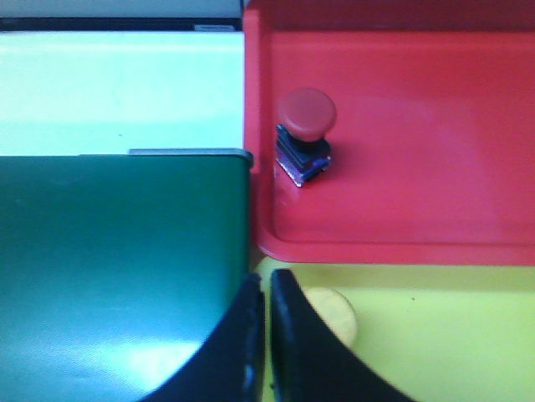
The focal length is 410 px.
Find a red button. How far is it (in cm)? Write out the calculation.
Location: (307, 112)
Opposite edges: (288, 94), (326, 132)
Span in the image = √((326 − 288)² + (132 − 94)²) = 54 px
True span ≈ 3.7 cm
Depth = focal length × true span ÷ span in the image = 410 × 3.7 ÷ 54 = 28.1 cm
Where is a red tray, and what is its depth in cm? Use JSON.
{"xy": [428, 183], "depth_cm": 33.6}
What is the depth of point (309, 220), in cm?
32.1
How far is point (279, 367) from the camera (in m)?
0.087
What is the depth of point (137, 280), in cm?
23.5
